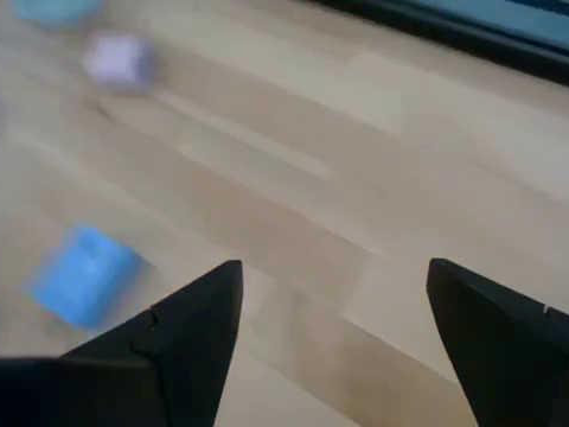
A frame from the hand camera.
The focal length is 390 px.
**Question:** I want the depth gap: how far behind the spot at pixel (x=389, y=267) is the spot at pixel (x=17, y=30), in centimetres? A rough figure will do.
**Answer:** Approx. 16 centimetres.

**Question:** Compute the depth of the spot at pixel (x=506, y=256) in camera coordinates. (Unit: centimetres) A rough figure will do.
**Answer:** Approx. 24 centimetres.

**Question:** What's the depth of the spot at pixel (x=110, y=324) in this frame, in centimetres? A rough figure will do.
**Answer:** Approx. 26 centimetres.

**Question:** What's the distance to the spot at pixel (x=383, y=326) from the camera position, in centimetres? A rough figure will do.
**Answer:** Approx. 24 centimetres.

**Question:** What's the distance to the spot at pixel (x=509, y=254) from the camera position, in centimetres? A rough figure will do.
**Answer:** Approx. 24 centimetres.

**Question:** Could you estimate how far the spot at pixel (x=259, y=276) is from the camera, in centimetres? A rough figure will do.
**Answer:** Approx. 26 centimetres.

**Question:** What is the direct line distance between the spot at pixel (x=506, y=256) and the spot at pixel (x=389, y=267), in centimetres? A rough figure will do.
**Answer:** Approx. 8 centimetres.

